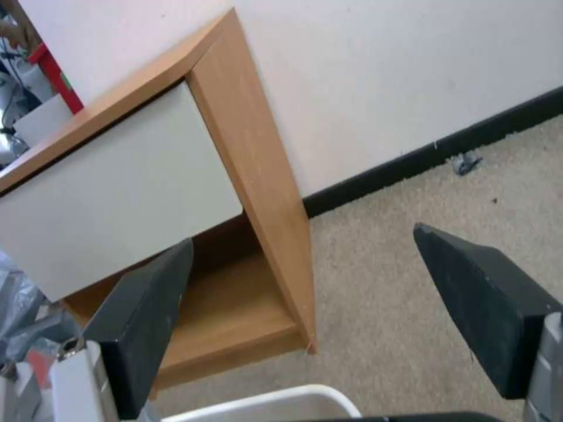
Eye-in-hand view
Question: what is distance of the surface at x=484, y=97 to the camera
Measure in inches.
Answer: 27.0 in

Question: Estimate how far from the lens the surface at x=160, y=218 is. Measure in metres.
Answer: 0.414 m

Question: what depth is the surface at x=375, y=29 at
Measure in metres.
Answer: 0.618 m

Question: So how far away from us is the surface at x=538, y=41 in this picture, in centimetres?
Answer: 62.8 cm

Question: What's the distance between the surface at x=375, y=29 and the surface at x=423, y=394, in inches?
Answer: 21.5 in

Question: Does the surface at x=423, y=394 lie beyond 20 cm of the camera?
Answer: yes

